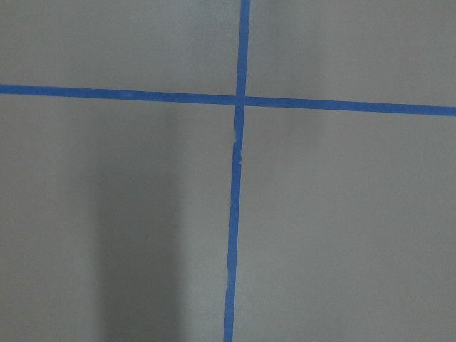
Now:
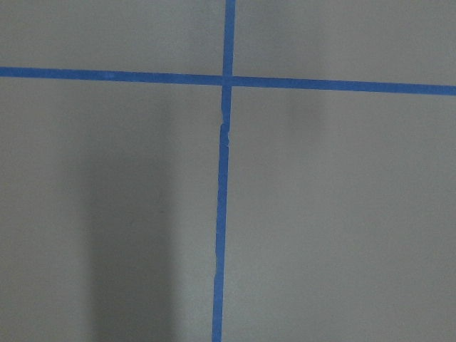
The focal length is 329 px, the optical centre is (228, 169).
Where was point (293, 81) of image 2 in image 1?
[303, 101]
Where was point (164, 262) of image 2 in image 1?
[178, 275]
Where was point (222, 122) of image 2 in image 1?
[235, 140]
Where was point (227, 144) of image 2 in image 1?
[240, 162]
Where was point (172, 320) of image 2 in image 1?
[184, 332]
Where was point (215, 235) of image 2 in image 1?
[227, 249]
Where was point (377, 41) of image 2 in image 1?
[384, 64]
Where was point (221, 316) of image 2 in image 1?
[232, 329]
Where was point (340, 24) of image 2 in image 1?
[349, 47]
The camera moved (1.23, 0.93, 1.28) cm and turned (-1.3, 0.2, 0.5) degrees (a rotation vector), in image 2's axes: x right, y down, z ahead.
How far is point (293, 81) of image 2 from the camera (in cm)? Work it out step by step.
In image 1: (303, 101)
Lens distortion: small
With the camera's turn undone = (303, 101) rotated by (1.3, -0.2, -0.5) degrees = (302, 93)
Shift in y = 93 − 81 = 12 px
Pixels from centre = 93 − 169 = -76 px
Depth = (focal length × move down − pixels from centre × move ahead) / shift = (329 × 0.93 − (-76) × 1.28) / 12 = (305.97 − (-97.28)) / 12 = 403.25 / 12 = 33.6 cm
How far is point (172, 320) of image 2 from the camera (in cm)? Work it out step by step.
In image 1: (184, 332)
Lens distortion: small
With the camera's turn undone = (184, 332) rotated by (1.3, -0.2, -0.5) degrees = (185, 323)
Shift in x = 185 − 172 = 13 px
Pixels from centre = 185 − 228 = -43 px
Depth = (focal length × move right − pixels from centre × move ahead) / shift = (329 × 1.23 − (-43) × 1.28) / 13 = (404.67 − (-55.04)) / 13 = 459.71 / 13 = 35.4 cm
